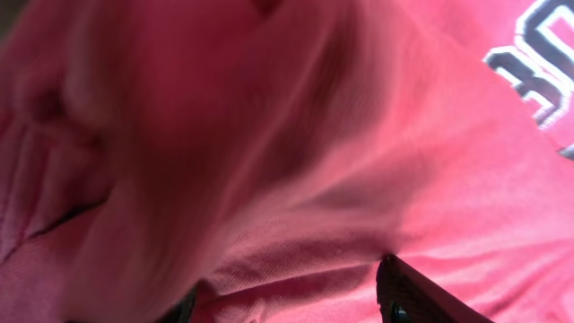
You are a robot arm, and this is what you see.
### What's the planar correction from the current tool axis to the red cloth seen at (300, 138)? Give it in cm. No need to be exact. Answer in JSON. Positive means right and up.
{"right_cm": 0, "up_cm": 4}

